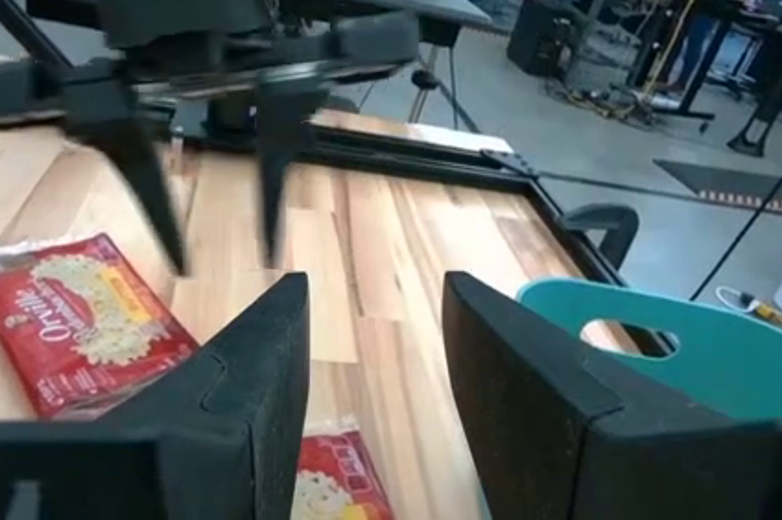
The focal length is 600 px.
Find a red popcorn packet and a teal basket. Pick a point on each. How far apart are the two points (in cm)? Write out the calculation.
Red popcorn packet: at (94, 338), depth ≈ 36.7 cm
Teal basket: at (742, 366), depth ≈ 34.2 cm
Offset across the image ≈ 38.5 cm
Depth offset = 36.7 − 34.2 = 2.5 cm
Total distance = √(offset across the image² + depth offset²) = √(38.5² + 2.5²) = 38.6 cm
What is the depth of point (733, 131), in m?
4.320
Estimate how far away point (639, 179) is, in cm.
314.0
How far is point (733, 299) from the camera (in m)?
2.241
